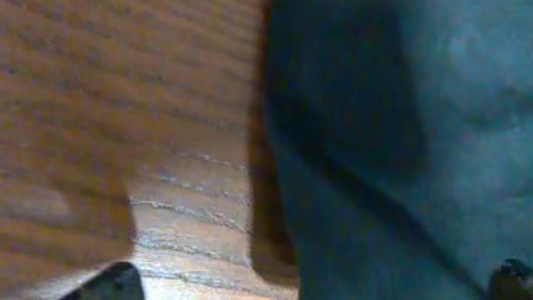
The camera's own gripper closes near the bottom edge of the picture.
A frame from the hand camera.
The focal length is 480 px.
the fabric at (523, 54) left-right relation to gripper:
right
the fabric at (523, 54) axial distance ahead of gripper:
7 centimeters
